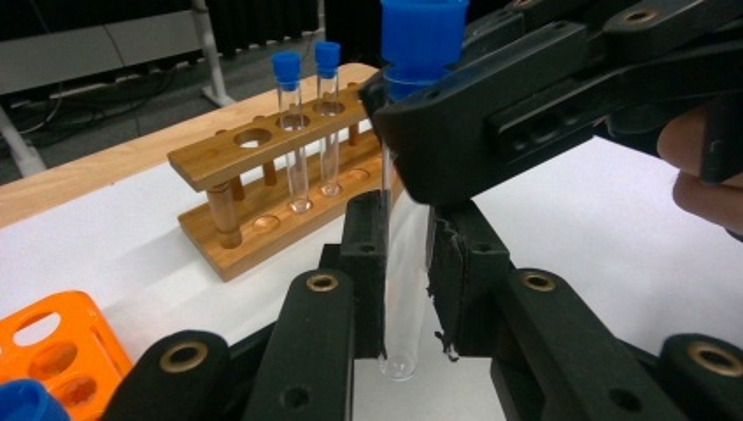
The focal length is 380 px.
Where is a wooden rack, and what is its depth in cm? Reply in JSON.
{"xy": [244, 225], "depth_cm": 27.5}
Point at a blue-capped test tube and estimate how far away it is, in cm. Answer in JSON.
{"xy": [284, 60], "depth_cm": 22.4}
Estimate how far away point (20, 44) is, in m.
1.209
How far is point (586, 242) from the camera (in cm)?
29.5
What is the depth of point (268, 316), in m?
0.236
